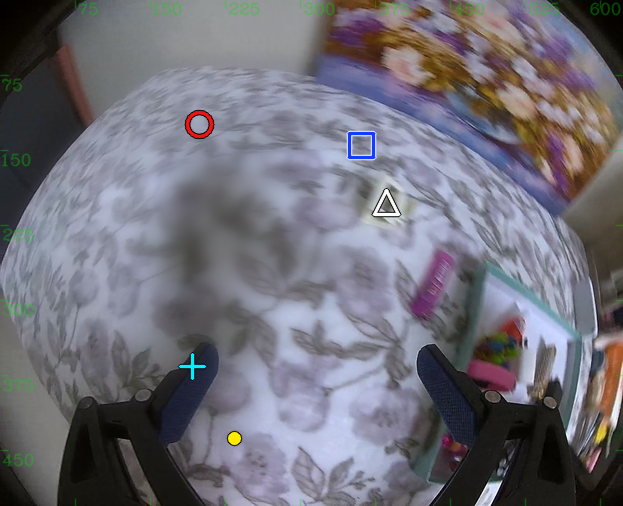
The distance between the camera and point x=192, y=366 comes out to 84 millimetres.
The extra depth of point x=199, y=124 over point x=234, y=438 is 124 millimetres.
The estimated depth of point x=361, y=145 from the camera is 286 millimetres.
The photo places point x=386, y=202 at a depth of 228 millimetres.
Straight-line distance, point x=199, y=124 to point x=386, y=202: 301 millimetres.
